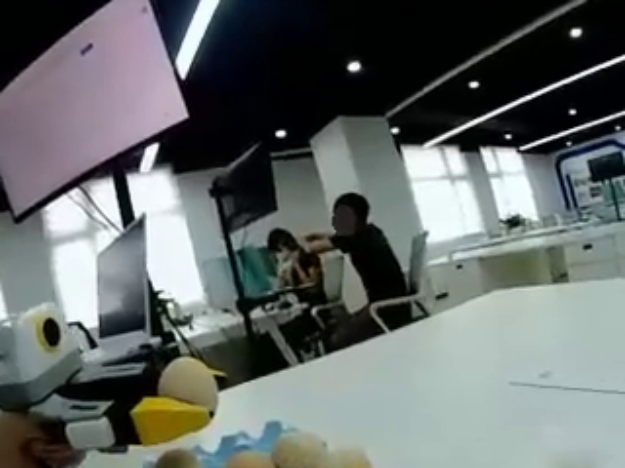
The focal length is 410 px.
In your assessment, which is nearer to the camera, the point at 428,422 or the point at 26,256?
the point at 428,422

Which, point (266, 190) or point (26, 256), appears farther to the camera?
point (26, 256)

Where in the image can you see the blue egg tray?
[241,445]

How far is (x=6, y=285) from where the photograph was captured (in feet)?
12.406

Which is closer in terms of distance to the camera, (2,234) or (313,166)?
(2,234)

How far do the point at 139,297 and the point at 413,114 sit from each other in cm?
499.5

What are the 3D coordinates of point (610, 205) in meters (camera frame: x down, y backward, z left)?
(-0.577, -4.605, -4.109)

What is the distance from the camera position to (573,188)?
228.77 inches

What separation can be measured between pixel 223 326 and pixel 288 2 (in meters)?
2.357

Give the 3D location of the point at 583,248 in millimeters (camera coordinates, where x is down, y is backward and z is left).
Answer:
(19, -2269, -1764)

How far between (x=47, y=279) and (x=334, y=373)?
455.6 cm

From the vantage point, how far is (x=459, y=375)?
483mm

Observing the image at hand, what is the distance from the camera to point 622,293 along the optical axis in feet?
2.079

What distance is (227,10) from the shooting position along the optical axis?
265.9 centimetres

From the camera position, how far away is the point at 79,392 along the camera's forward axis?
0.882ft

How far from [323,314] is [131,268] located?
72.53 inches

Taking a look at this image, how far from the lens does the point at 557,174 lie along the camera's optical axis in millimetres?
6325

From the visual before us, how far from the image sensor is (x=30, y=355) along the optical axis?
9.22 inches
